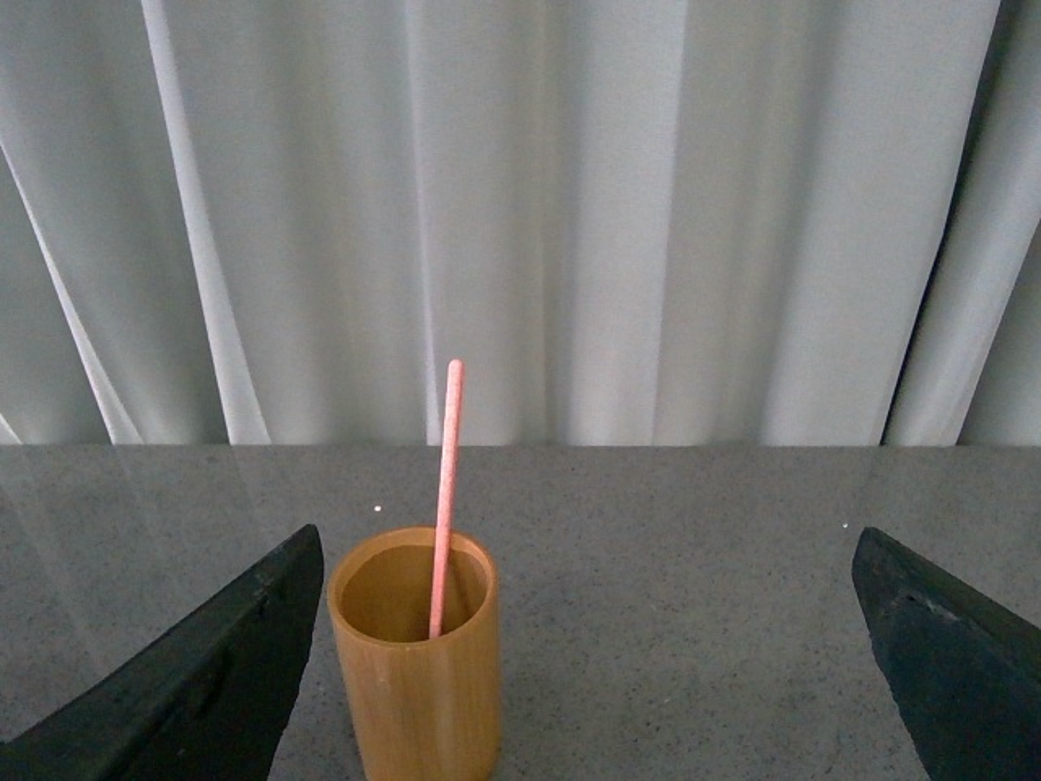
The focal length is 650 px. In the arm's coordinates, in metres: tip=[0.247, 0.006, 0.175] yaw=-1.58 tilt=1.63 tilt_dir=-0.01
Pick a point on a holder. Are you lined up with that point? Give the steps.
Holder: at (415, 671)
Spot straight below the gripper: below the picture
Offset right in the picture ≈ -0.058 m
Offset up in the picture ≈ 0.117 m
Picture right, in the arm's axes = (cos(yaw), sin(yaw)) = (cos(-1.58), sin(-1.58)) = (-0.009, -1.000)
Picture up, in the arm's axes = (-sin(yaw), cos(yaw)) = (1.000, -0.009)
Move = offset right * picture right + offset up * picture up = -0.058 * (-0.009, -1.000) + 0.117 * (1.000, -0.009) = (0.118, 0.057) m
Goal = tip + move = (0.247, 0.006) + (0.118, 0.057) = (0.365, 0.063) m
Distance to move = sqrt(0.118^2 + 0.057^2) = 0.131 m
Lined up (within 0.02 m)? 0.131 >= 0.02, so no
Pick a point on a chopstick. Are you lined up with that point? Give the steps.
Chopstick: at (443, 490)
Spot straight below the gripper: below the picture
Offset right in the picture ≈ -0.050 m
Offset up in the picture ≈ 0.187 m
Picture right, in the arm's axes = (cos(yaw), sin(yaw)) = (cos(-1.58), sin(-1.58)) = (-0.009, -1.000)
Picture up, in the arm's axes = (-sin(yaw), cos(yaw)) = (1.000, -0.009)
Move = offset right * picture right + offset up * picture up = -0.050 * (-0.009, -1.000) + 0.187 * (1.000, -0.009) = (0.187, 0.048) m
Goal = tip + move = (0.247, 0.006) + (0.187, 0.048) = (0.434, 0.054) m
Distance to move = sqrt(0.187^2 + 0.048^2) = 0.193 m
Lined up (within 0.02 m)? 0.193 >= 0.02, so no
